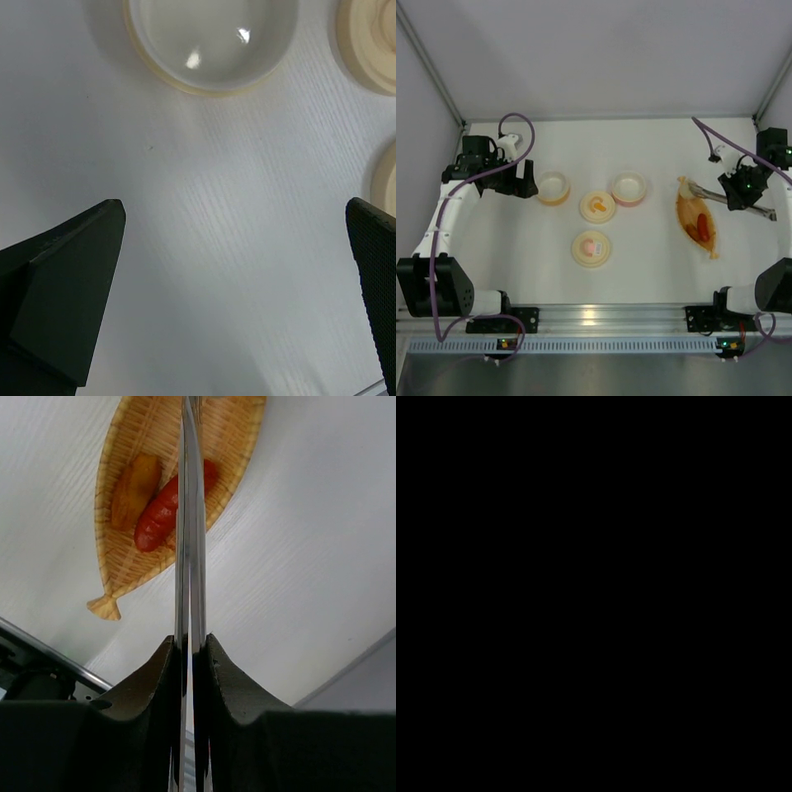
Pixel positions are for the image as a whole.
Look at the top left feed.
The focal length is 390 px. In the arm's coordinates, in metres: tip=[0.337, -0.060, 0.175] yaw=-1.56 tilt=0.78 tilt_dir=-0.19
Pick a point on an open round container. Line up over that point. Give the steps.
Open round container: at (209, 10)
Going straight down, the gripper lands at: (194, 162)
Offset right in the image ≈ 0.012 m
Offset up in the image ≈ 0.113 m
Image right, in the arm's axes = (cos(yaw), sin(yaw)) = (cos(-1.56), sin(-1.56)) = (0.011, -1.000)
Image up, in the arm's axes = (-sin(yaw), cos(yaw)) = (1.000, 0.011)
Move = offset right × image right + offset up × image up = 0.012 × (0.011, -1.000) + 0.113 × (1.000, 0.011) = (0.113, -0.011) m
Goal = tip + move = (0.337, -0.060) + (0.113, -0.011) = (0.450, -0.071) m
Length of the move = √(0.113² + (-0.011)²) = 0.114 m
Lined up to begin with (within 0.02 m)? 0.114 ≥ 0.02, so no
